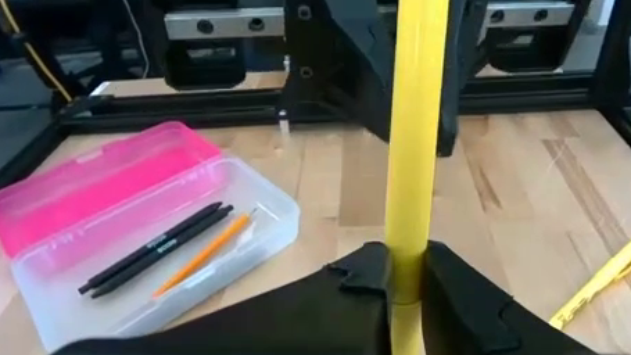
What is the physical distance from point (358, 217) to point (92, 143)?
38.8 cm

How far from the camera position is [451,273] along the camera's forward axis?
0.271 ft

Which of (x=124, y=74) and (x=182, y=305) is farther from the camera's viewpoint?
(x=124, y=74)

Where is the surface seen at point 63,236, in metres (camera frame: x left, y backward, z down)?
(0.221, -0.407, 0.052)

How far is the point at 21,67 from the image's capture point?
3.122 metres

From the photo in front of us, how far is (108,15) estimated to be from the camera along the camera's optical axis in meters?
1.683

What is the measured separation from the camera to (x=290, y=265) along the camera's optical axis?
39.8 centimetres

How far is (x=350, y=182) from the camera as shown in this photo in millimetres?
487

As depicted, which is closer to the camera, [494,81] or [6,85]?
[494,81]

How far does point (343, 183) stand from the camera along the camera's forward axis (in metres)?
0.486

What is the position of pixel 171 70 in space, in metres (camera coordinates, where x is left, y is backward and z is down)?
(0.062, -0.200, -0.047)

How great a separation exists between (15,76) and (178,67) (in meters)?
3.421

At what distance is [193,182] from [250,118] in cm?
17.1

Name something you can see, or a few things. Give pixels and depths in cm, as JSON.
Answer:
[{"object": "bright yellow marker", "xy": [418, 114], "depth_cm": 8.7}]

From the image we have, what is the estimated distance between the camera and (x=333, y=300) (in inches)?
2.67

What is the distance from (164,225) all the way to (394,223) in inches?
15.27

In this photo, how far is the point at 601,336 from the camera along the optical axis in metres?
0.305

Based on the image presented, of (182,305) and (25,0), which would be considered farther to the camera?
(25,0)
